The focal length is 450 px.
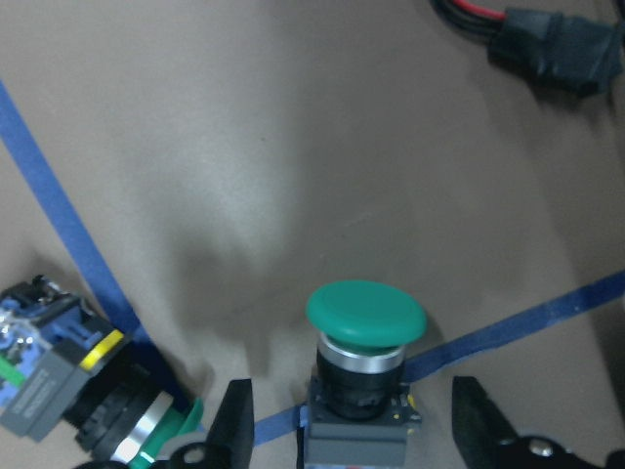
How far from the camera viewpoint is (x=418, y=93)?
0.498ft

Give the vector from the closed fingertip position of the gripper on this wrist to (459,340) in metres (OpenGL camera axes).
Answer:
(0.042, 0.018, -0.012)

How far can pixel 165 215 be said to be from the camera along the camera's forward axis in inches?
6.26

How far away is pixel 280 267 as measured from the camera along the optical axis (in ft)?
0.539

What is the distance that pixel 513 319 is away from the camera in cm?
17.1

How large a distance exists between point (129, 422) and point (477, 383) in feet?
0.368

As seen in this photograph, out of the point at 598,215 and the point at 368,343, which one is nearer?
the point at 368,343

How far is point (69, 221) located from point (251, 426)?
9.4cm

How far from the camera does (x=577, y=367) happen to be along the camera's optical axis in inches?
6.92

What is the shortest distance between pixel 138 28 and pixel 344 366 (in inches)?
4.95

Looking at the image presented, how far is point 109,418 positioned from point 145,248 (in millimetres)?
57

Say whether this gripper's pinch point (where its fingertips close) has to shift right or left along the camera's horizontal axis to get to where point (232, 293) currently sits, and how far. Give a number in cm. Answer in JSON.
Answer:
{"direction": "left", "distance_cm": 4.3}

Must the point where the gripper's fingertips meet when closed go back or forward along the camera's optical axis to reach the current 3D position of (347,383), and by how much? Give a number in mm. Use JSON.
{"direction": "back", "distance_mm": 18}

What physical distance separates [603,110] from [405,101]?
68 millimetres

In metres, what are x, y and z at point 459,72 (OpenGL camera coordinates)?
(0.048, 0.054, -0.151)

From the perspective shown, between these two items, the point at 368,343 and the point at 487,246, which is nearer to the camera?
the point at 368,343

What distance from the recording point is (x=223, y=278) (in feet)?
0.540

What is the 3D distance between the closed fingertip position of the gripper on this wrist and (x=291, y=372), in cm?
2.6

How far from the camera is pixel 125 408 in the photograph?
0.145m

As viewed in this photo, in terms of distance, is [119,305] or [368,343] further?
[119,305]

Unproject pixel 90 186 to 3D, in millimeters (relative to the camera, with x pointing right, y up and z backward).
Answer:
(-77, 17, -156)

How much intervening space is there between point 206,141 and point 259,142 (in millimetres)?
18

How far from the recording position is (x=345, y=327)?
0.444 ft

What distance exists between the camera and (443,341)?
0.172 m

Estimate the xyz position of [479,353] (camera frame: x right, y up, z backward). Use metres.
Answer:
(0.063, -0.045, -0.174)
